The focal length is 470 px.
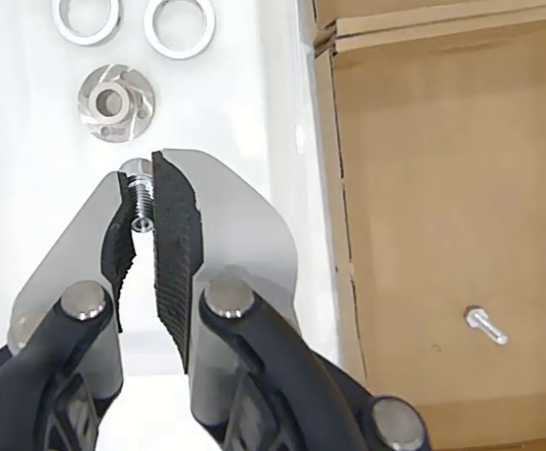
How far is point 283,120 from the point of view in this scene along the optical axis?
33.3 cm

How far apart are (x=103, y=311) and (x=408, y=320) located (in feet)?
1.061

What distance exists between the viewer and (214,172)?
0.373 ft

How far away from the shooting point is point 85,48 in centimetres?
31.4

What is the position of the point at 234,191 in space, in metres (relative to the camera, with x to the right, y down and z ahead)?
(-0.010, -0.008, 0.110)

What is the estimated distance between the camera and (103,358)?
0.086m

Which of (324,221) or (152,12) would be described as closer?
(152,12)

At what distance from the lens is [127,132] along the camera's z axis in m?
0.324

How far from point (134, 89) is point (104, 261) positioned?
247mm

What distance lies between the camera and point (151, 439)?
0.394m

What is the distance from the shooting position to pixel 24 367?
7.2cm

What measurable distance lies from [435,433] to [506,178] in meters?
0.201

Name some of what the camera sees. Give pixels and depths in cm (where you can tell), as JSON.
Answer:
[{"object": "small silver bolt", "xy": [137, 183]}, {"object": "flanged hub", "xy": [114, 103], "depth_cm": 31.6}]

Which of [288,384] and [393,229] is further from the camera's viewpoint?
[393,229]

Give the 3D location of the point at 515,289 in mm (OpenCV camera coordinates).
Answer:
(172, 46, 378)

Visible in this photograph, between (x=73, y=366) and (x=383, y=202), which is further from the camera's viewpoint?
(x=383, y=202)

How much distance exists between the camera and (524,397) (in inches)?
15.67
